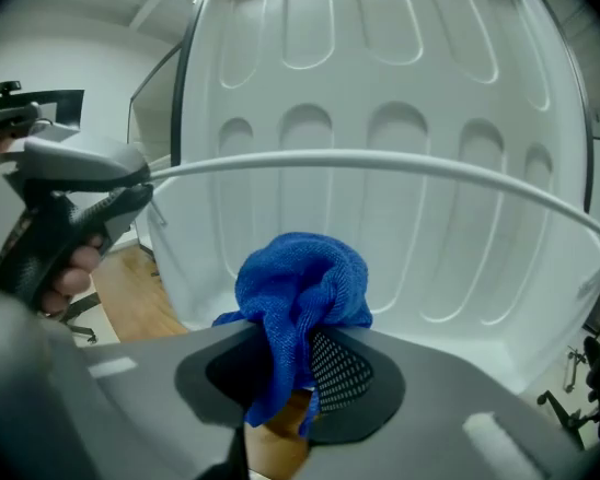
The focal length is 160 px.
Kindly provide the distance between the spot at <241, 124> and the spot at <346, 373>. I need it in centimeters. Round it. 17 centimetres
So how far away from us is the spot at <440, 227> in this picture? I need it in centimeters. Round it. 8 centimetres
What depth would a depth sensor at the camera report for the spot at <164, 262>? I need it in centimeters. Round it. 11 centimetres
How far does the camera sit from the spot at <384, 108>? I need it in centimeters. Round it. 8 centimetres
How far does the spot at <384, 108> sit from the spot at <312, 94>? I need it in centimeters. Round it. 5 centimetres
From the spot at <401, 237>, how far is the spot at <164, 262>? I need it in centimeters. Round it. 18 centimetres
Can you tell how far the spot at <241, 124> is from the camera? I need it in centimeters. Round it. 11 centimetres
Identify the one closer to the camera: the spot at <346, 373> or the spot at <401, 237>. The spot at <346, 373>
